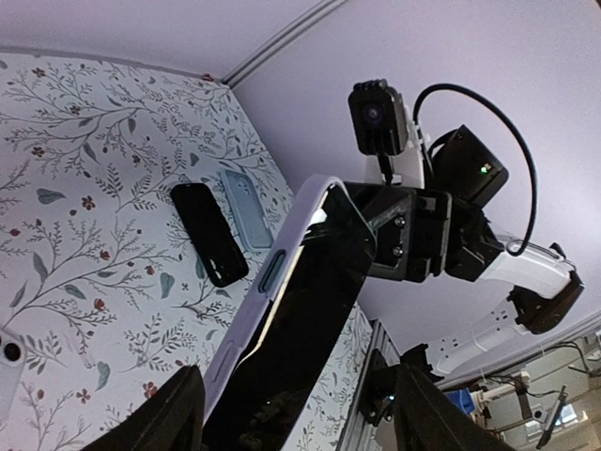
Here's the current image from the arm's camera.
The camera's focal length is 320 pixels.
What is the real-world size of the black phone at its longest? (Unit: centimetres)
15.0 cm
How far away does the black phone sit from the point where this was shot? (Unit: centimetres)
42.9 cm
